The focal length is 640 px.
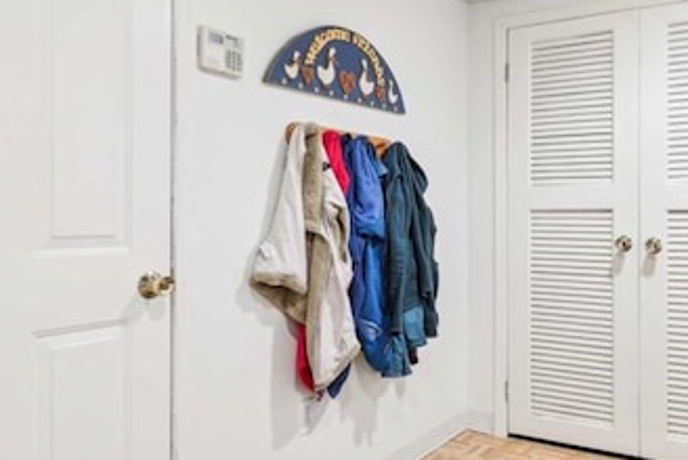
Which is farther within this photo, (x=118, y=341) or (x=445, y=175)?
(x=445, y=175)

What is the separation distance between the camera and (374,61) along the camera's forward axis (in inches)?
104

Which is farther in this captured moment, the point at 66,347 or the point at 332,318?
the point at 332,318

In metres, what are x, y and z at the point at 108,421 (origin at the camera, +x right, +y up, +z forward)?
(-0.60, -0.50, 1.83)

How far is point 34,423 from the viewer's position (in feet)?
5.55

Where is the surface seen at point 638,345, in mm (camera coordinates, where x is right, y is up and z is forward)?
(1368, -539, 2767)

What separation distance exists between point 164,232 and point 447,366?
1.73 meters

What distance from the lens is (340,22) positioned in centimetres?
254

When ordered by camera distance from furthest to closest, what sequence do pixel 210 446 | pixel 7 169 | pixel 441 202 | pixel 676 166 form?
pixel 441 202
pixel 676 166
pixel 210 446
pixel 7 169

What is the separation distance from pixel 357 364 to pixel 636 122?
5.45ft

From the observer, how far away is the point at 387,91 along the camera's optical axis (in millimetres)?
2698

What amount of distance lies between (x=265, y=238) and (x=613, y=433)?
1901 mm

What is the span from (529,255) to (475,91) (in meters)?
0.92

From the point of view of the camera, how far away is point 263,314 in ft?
7.33

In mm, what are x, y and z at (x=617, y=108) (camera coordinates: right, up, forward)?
(1290, 575, 2816)

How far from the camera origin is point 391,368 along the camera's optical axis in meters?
2.57

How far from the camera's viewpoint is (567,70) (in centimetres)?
299

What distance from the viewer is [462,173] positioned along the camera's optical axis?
3264 mm

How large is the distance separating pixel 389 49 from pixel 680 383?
198cm

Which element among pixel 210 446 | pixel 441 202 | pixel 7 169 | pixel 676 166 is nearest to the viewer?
pixel 7 169

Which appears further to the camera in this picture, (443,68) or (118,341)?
(443,68)

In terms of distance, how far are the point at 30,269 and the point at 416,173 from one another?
158 centimetres

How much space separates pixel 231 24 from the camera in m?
2.12
